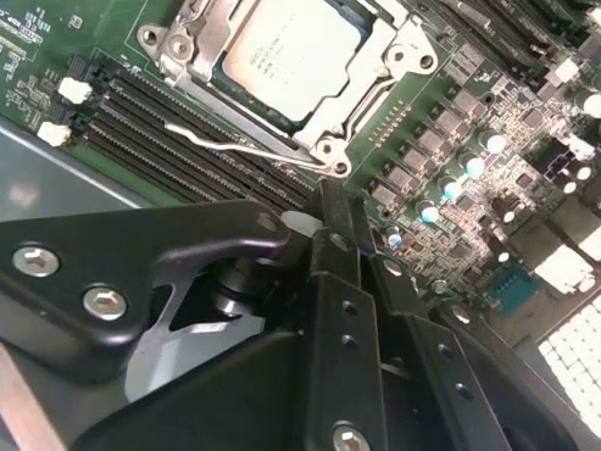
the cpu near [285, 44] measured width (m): 0.044
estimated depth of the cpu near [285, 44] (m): 0.184
